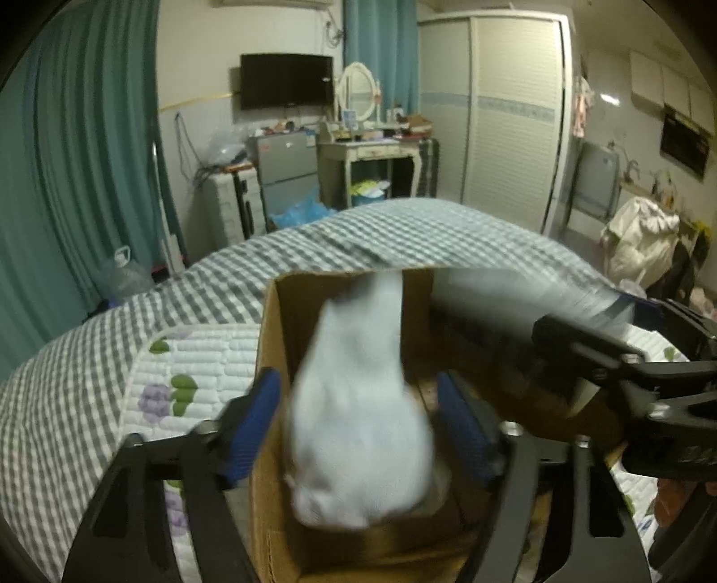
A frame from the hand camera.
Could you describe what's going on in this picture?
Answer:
A gripper with blue pads is working over an open box, with a blurry white item between its jaws and another gripper at the right. Behind it is a lived-in bedroom with a checkered bedspread, teal curtains, a vanity table and a large sliding-door wardrobe.
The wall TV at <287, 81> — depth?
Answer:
1.43 m
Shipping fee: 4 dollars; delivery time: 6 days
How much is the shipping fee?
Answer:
4 dollars
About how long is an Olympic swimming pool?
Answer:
50 metres
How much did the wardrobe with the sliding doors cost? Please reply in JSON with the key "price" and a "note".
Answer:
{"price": null, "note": "The photo doesn't show what the wardrobe cost."}
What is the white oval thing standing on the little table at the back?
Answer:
It is a vanity mirror.
